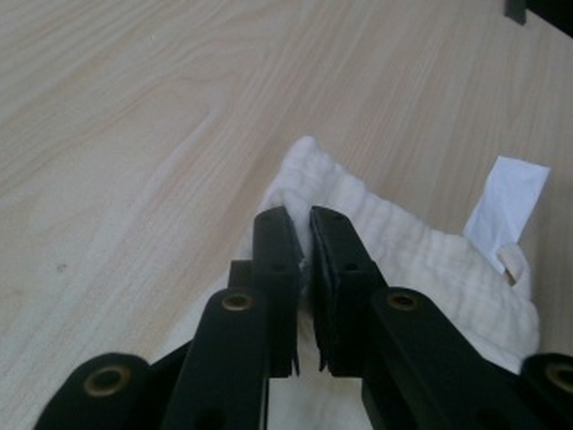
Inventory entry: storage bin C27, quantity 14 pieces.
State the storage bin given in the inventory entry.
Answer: The storage bin is C27.
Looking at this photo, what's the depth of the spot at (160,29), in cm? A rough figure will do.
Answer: 20 cm
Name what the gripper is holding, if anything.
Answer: A white cloth
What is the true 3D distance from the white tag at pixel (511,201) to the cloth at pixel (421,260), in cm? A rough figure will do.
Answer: 9 cm
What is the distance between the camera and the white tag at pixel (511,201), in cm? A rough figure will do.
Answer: 23 cm
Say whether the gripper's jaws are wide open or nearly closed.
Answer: The gripper's jaws are nearly closed.
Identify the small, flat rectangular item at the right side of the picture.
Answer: It is a white tag.
